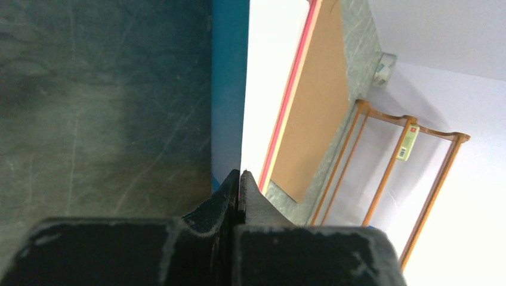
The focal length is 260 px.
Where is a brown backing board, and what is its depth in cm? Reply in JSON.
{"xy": [320, 105], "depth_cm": 52.9}
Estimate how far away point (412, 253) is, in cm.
89.6
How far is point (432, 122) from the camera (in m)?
0.870
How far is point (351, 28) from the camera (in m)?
0.524
